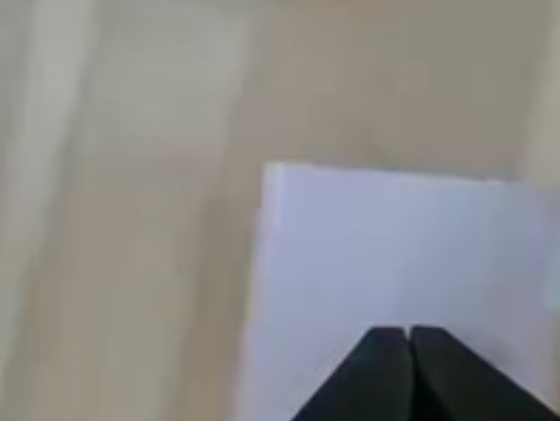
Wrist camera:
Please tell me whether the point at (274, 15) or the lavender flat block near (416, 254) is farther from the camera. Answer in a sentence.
My answer is the point at (274, 15).
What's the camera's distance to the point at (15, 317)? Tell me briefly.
About 0.169 m from the camera.
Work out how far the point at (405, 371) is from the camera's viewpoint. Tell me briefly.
Approximately 0.091 m.
